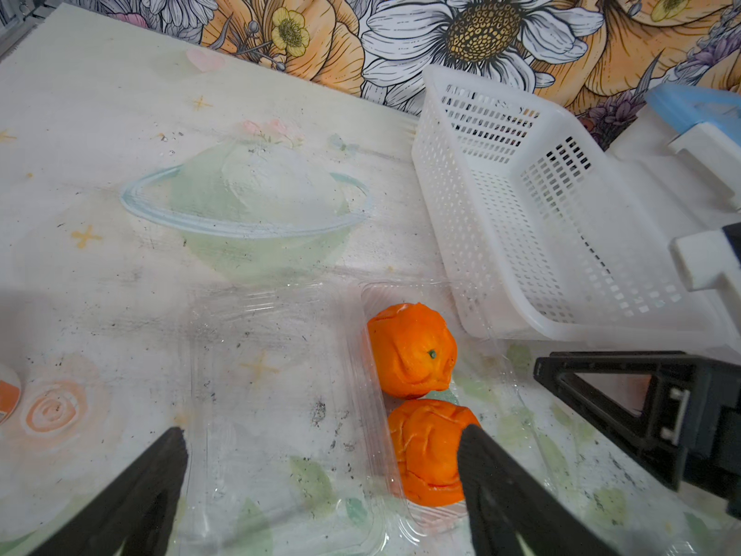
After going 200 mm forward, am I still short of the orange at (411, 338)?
no
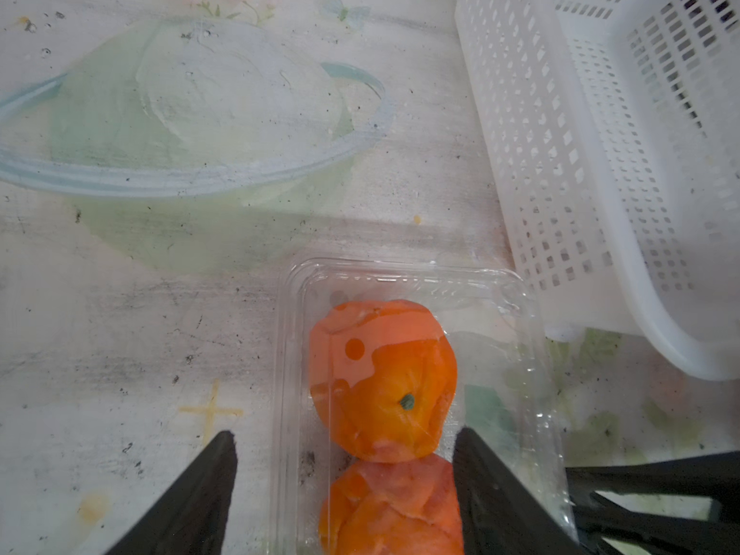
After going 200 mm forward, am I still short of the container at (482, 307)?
no
